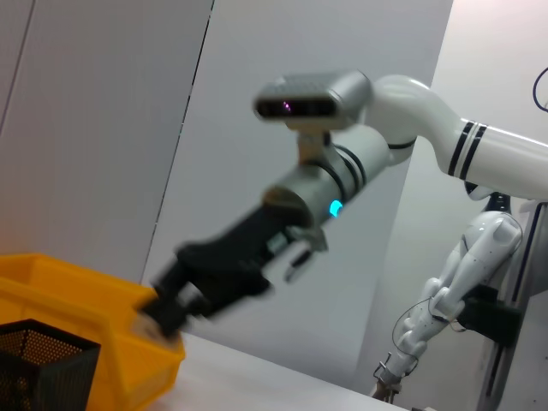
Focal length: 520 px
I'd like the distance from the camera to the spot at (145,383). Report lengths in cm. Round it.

Roughly 51cm

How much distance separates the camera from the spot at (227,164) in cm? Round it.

Roughly 91cm

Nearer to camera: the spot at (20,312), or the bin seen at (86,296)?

The spot at (20,312)

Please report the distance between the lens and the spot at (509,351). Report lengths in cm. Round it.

Roughly 189cm

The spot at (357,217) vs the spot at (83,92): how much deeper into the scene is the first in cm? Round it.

Roughly 23cm

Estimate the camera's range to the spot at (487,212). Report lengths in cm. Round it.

Roughly 199cm

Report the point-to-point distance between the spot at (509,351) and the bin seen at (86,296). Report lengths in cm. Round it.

Roughly 172cm

